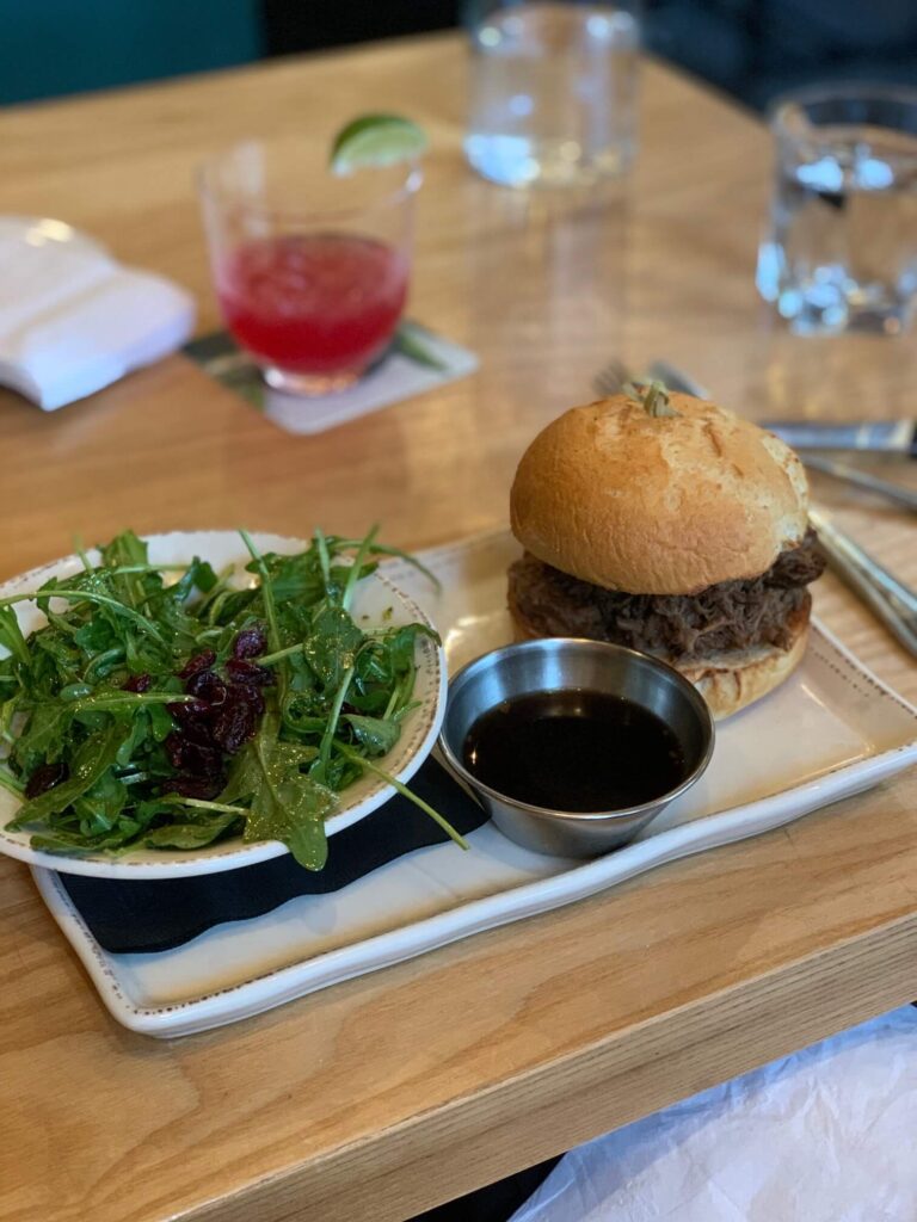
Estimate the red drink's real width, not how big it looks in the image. roughly 7.6 cm
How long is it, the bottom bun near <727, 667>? roughly 9.1 cm
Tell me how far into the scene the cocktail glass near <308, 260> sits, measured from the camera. roughly 85.7 cm
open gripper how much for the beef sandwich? roughly 10.8 cm
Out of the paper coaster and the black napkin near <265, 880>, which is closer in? the black napkin
